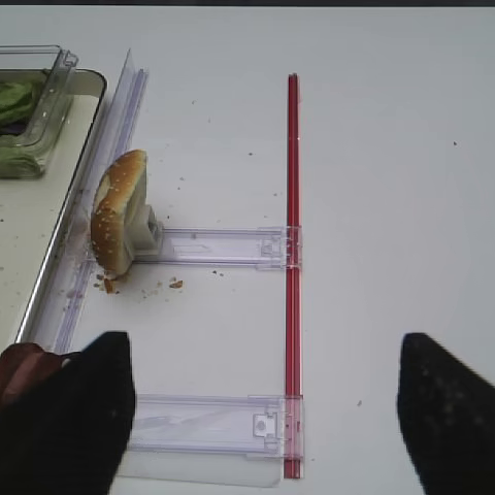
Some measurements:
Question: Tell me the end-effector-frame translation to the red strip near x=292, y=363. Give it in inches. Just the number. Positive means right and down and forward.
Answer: [0.8, 5.6, 7.7]

